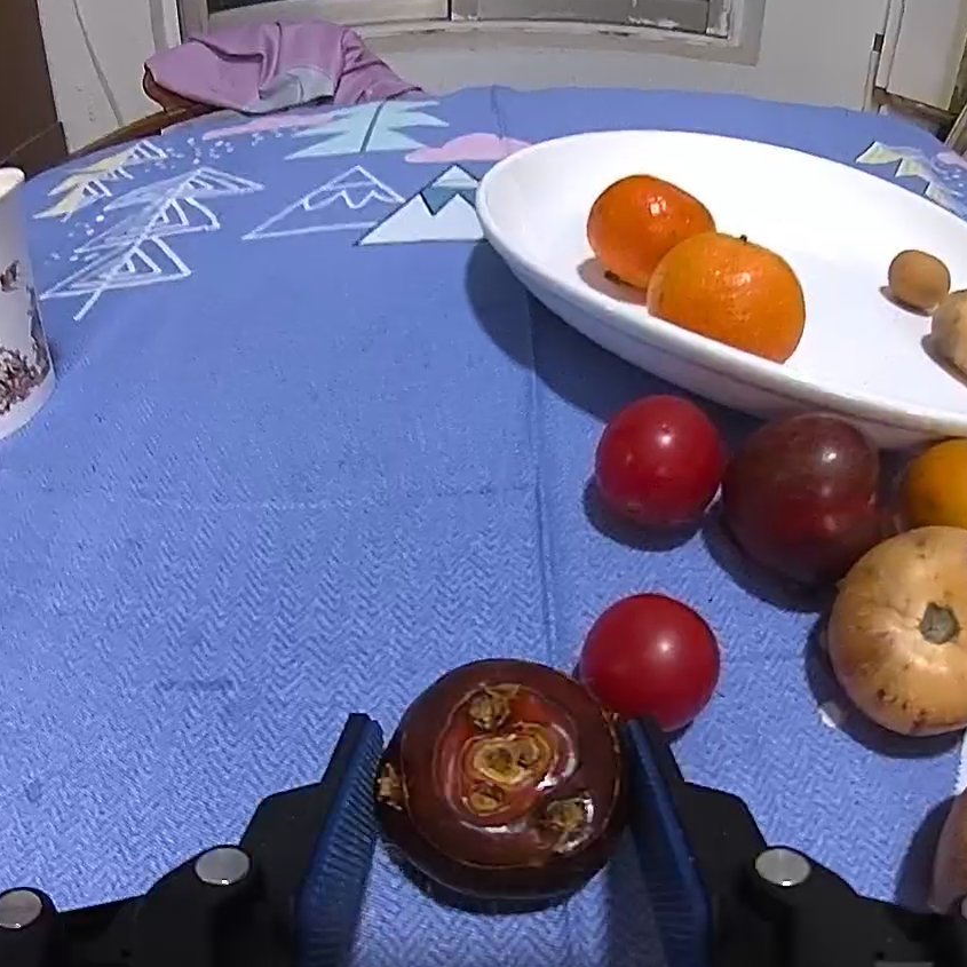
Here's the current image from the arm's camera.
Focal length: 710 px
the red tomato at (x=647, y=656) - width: 1.0 inches
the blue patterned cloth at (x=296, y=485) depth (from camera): 7.2 inches
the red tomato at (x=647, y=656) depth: 4.9 inches
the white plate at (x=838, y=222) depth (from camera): 11.8 inches
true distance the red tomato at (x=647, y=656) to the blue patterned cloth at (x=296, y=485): 4.2 inches
